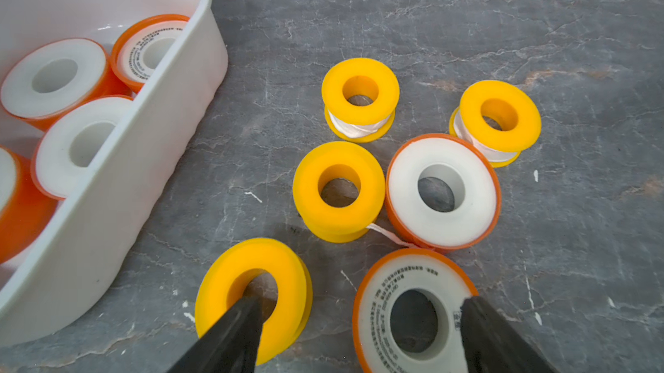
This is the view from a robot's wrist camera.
1. Looking at a transparency of this image from the side where it reads correctly, is the orange-rimmed roll at (x=436, y=156) to the left or right? Answer in JSON.
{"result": "right"}
2. Taking image rows numbered from the bottom, is the row of the white-faced orange roll at (x=68, y=147) minus the row of the labelled orange roll at (x=143, y=44) negative or positive? Answer in JSON.
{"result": "negative"}
3. In this frame rotated by 180 degrees, is the labelled orange roll at (x=143, y=44) to the left or right of the orange-rimmed roll at (x=436, y=156)? Answer in JSON.
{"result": "right"}
